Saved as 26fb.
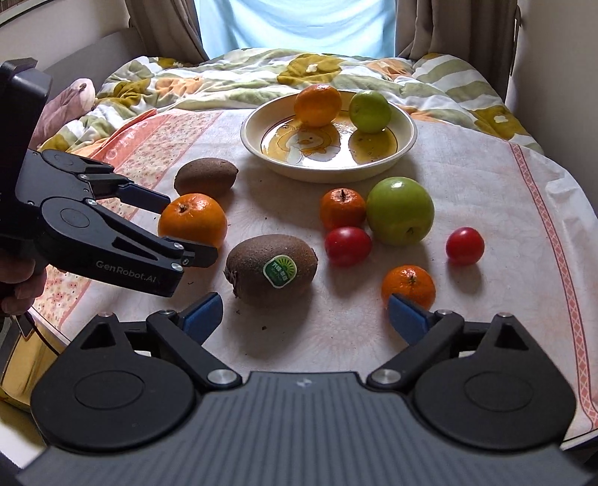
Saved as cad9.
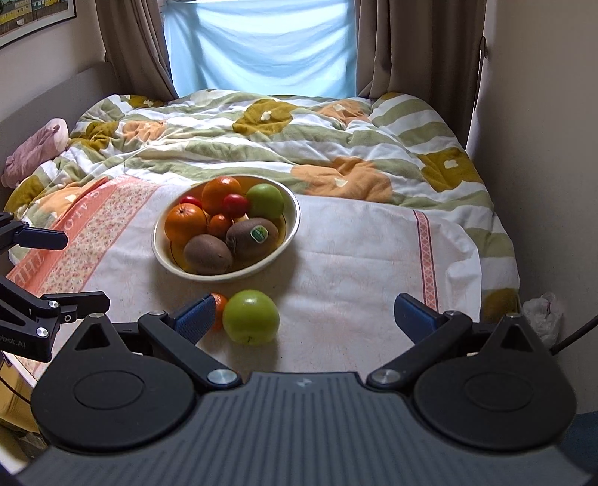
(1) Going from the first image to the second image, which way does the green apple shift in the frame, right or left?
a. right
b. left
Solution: b
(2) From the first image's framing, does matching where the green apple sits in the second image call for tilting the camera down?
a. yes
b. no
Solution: b
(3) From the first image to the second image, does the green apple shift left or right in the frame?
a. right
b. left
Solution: b
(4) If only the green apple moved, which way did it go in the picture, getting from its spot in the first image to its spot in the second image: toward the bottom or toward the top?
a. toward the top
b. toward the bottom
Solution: b
